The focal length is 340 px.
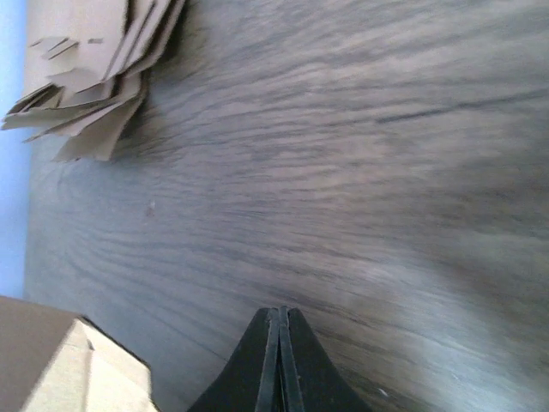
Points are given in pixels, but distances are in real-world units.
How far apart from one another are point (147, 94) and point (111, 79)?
0.05 metres

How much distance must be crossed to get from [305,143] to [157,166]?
146 millimetres

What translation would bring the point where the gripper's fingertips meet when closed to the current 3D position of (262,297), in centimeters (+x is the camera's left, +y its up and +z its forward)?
(0.7, -1.2, 7.4)

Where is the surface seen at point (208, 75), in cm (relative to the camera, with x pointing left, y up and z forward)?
(4.1, 8.2, 21.2)

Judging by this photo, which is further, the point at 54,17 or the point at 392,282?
the point at 54,17

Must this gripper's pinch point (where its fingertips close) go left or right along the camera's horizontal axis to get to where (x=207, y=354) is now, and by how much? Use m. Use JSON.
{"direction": "left", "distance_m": 0.041}

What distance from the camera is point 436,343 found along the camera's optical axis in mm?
110

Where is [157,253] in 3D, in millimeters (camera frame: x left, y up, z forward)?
(87, -36, 251)

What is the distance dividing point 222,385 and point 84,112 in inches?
12.12

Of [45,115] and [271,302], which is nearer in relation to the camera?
[271,302]

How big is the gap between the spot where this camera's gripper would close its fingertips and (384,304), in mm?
49

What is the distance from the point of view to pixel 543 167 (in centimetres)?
9.2

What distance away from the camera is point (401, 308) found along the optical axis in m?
0.12

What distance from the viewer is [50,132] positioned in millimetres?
278

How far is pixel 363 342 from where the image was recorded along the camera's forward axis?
129mm

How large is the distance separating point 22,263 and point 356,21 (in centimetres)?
76.1

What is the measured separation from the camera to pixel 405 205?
0.393 ft

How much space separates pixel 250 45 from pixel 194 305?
0.16 metres

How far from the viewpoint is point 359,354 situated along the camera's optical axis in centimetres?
13.0

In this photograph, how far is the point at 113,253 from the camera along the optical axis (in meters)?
0.31

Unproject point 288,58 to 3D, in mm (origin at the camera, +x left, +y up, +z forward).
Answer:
(-8, 72, 163)

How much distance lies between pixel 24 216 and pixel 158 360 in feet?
1.91

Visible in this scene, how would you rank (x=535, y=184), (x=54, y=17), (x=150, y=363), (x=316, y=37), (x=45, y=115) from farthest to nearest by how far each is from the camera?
(x=54, y=17) → (x=45, y=115) → (x=150, y=363) → (x=316, y=37) → (x=535, y=184)

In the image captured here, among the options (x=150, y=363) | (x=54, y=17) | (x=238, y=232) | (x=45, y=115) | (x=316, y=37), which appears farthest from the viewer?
(x=54, y=17)

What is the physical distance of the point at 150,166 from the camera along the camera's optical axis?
0.869ft

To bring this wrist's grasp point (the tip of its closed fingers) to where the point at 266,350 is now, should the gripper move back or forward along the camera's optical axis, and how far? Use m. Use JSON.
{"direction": "back", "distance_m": 0.026}

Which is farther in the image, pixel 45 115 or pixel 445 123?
pixel 45 115
